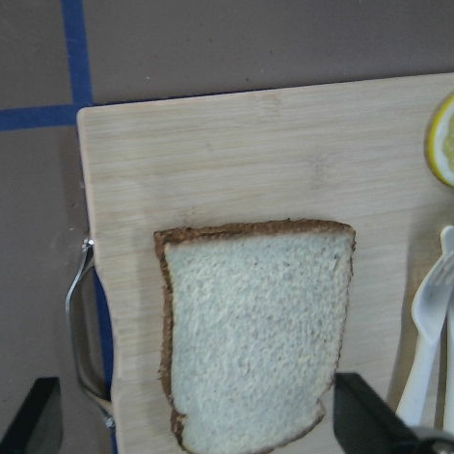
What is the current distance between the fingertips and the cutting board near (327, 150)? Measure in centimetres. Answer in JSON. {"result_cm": 14.9}
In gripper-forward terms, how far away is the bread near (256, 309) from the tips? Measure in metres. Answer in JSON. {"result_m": 0.081}
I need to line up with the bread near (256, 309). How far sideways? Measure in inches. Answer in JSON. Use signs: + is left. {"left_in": -1.5}
